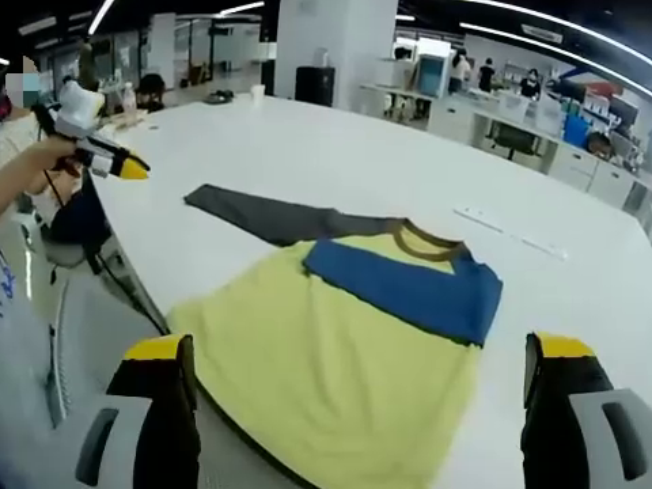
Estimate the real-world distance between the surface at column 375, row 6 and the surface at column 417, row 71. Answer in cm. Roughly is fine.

108 cm

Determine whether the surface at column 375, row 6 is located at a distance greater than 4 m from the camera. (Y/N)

N

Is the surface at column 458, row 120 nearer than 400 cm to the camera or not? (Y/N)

Y

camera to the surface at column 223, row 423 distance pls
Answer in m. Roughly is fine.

0.25 m

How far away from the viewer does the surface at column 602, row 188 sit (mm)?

1476 mm

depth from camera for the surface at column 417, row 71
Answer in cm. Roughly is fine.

223 cm

